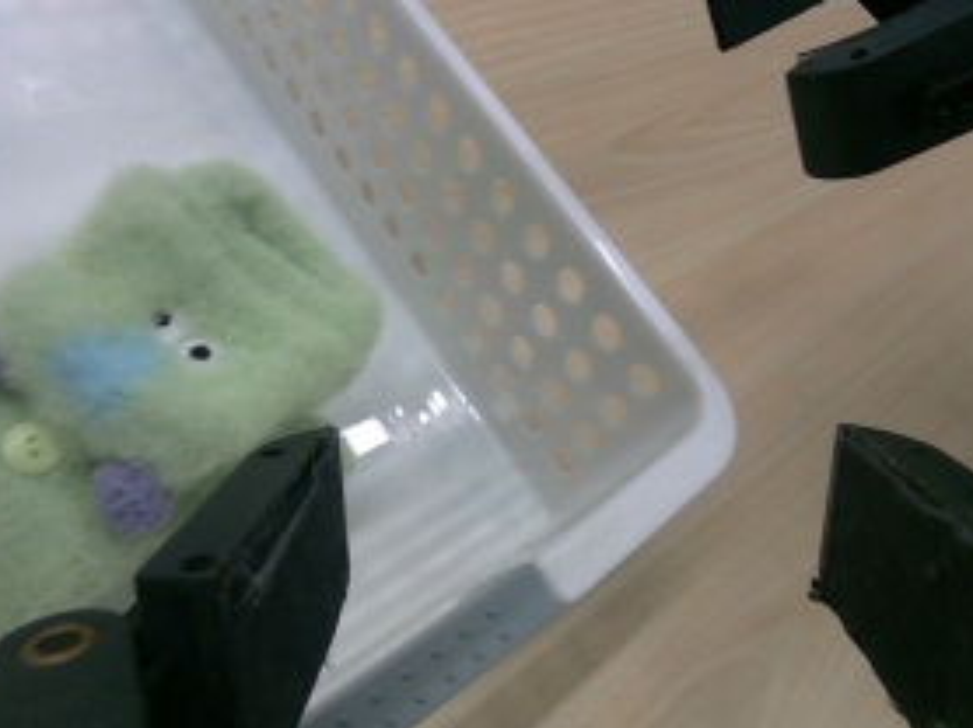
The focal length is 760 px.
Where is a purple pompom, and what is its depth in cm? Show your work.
Position in the image: (134, 498)
Opposite edges: (134, 467), (134, 533)
Span in the image = 533 - 467 = 66 px
Real span: about 1.4 cm
Distance = focal length * real span / span in the image = 760 * 1.4 / 66 = 16.1 cm
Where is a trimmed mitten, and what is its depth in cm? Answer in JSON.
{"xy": [155, 348], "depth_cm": 16.9}
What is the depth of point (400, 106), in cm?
21.0
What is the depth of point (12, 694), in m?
0.06
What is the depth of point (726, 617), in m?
0.24
